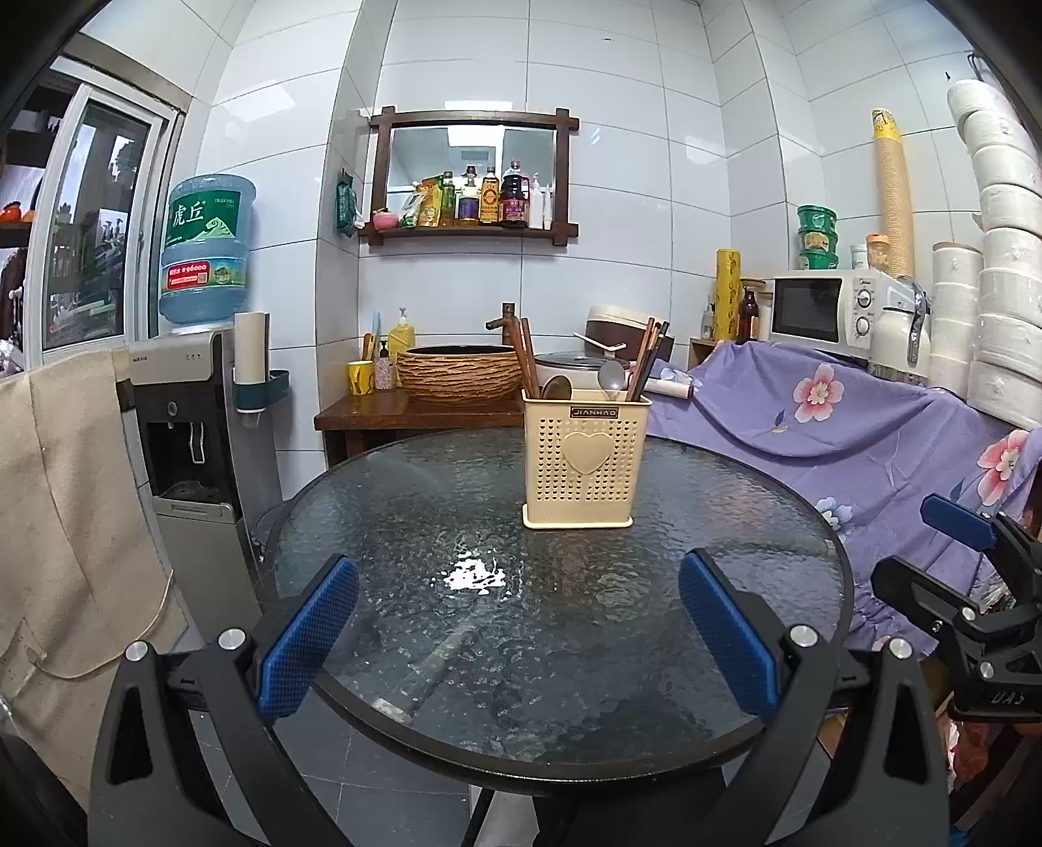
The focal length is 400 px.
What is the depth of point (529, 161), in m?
1.242
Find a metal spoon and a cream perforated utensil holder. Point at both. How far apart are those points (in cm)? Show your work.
Metal spoon: pixel (611, 377), depth ≈ 47.9 cm
Cream perforated utensil holder: pixel (581, 467), depth ≈ 44.7 cm
Difference across the image ≈ 11.6 cm
Depth difference = 47.9 − 44.7 = 3.2 cm
Distance = √(difference across the image² + depth difference²) = √(11.6² + 3.2²) = 12.0 cm
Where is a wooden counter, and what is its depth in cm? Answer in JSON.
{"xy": [415, 414], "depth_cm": 100.8}
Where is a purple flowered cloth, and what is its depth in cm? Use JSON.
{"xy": [847, 422], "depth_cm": 68.8}
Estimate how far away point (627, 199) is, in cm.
131.0
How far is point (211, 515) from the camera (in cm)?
77.5
